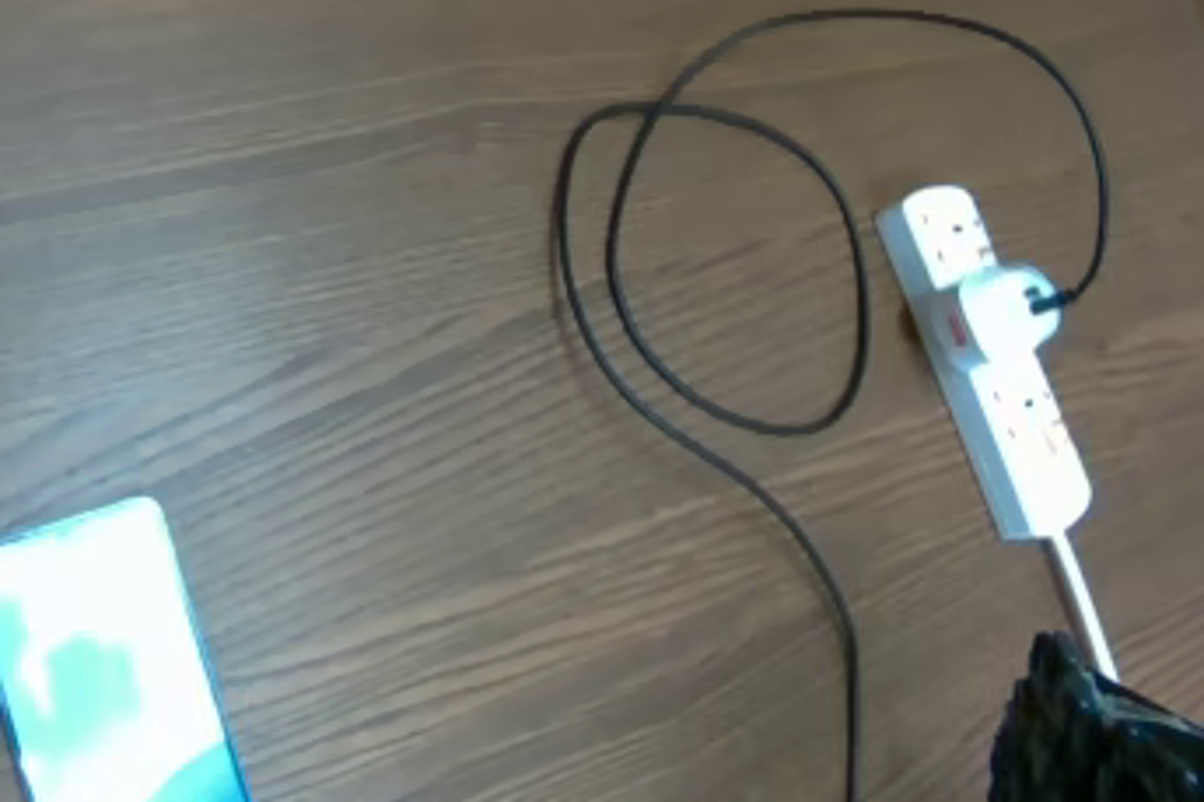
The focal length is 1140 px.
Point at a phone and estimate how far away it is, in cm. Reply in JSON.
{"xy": [106, 691], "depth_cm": 43.7}
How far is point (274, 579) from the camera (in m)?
0.483
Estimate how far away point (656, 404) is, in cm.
58.6
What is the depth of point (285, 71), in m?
0.546
